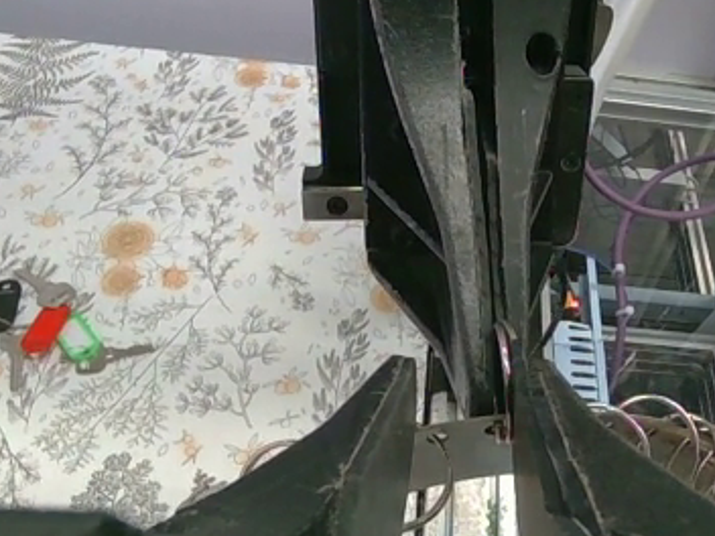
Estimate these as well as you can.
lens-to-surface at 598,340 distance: 0.594 meters
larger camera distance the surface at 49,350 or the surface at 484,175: The surface at 49,350
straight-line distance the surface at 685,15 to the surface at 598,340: 0.369 meters
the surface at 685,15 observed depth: 0.745 meters
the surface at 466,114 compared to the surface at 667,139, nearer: The surface at 466,114
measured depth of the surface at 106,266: 0.638 meters
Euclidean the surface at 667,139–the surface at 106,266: 0.527 meters
